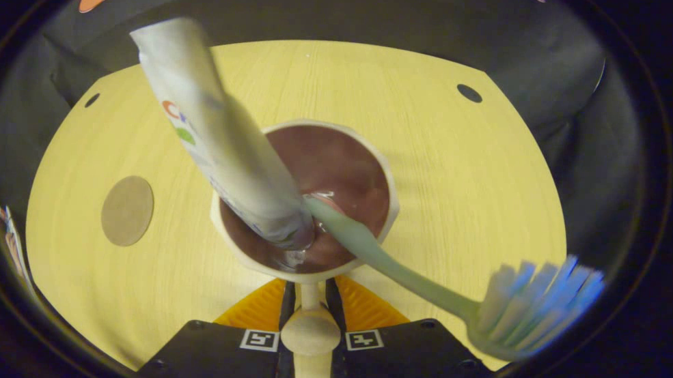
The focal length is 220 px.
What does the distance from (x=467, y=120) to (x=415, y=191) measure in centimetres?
18.5

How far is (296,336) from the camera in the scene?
0.067 m

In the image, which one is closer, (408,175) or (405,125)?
(408,175)

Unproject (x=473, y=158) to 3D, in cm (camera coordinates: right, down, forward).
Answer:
(18.6, -4.3, 25.1)

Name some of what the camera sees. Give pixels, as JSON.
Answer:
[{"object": "toothpaste tube", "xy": [216, 131]}, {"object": "coaster", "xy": [128, 210]}, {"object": "toothbrush", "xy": [421, 282]}]

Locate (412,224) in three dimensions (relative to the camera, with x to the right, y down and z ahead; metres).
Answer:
(0.075, 0.040, 0.205)

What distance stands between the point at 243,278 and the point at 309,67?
34.2cm

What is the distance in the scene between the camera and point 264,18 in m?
0.284

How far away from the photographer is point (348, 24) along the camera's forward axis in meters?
0.316

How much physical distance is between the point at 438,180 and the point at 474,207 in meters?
0.060

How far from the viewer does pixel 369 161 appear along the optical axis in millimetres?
104

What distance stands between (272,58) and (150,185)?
30.6 centimetres

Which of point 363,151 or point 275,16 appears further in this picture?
point 275,16

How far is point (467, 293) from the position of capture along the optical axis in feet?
0.581

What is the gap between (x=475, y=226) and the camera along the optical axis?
0.210 metres

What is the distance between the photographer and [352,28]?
0.328m

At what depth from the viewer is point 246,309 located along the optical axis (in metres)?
0.088

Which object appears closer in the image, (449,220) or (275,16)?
(449,220)
